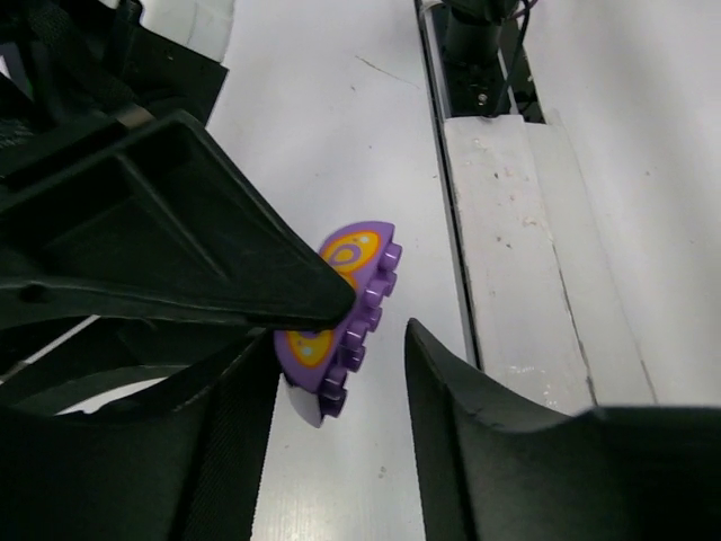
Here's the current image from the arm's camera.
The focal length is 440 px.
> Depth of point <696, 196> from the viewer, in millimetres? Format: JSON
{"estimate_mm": 470}
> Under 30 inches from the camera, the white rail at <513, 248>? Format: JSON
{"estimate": true}
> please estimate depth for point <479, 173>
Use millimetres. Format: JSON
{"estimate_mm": 478}
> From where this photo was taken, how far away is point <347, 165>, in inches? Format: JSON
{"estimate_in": 20}
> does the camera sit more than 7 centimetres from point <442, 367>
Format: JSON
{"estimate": true}
